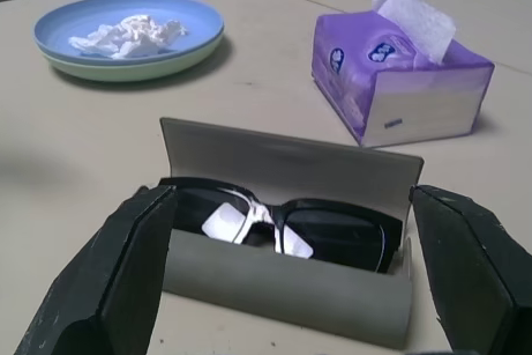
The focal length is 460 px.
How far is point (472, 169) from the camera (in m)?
0.322
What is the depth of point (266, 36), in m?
0.528
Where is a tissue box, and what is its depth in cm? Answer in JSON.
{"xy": [394, 97], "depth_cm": 32.3}
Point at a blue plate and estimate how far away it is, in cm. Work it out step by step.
Pixel: (79, 19)
Opposite edges: (35, 37), (222, 21)
Size in pixels = √((222 - 35)² + (37 - 21)²) = 188 px
Physical size ≈ 18.9 cm
Depth = focal length × physical size / size in pixels = 460 × 18.9 / 188 = 46.2 cm
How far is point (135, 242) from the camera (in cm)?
9.5
